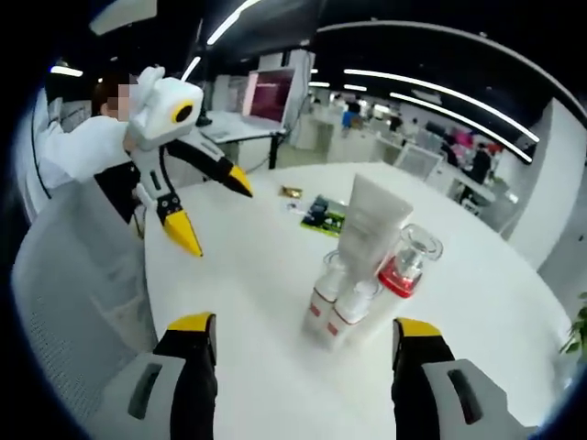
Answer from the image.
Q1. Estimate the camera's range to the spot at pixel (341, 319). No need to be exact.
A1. 16 cm

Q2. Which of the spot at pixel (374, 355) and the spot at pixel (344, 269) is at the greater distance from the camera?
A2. the spot at pixel (374, 355)

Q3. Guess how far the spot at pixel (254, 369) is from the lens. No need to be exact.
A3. 17 cm

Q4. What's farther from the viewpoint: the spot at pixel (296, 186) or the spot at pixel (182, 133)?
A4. the spot at pixel (296, 186)

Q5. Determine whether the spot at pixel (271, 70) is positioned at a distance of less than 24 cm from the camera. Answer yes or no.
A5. no

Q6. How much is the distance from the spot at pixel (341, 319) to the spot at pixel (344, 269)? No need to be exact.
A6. 5 cm

